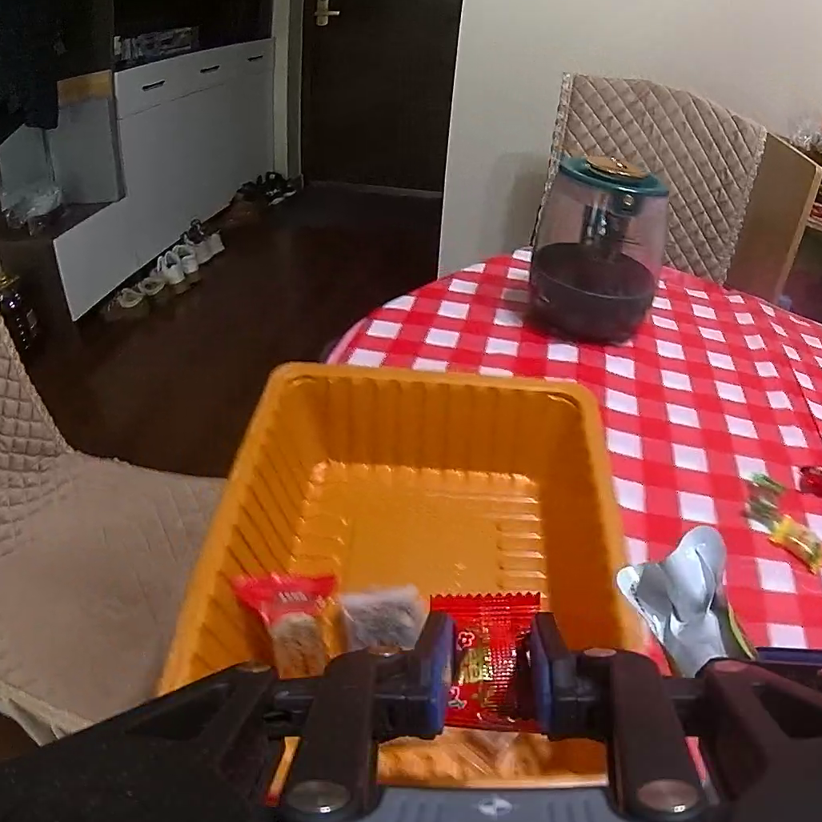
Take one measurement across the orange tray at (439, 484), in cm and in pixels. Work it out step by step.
True size ≈ 21.9 cm
Opposite edges: (210, 530), (611, 492)
Apparent size = sqrt((611 - 210)^2 + (530 - 492)^2) = 403 px
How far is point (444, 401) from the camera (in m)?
0.398
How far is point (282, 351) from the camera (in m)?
1.773
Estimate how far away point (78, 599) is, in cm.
64.2
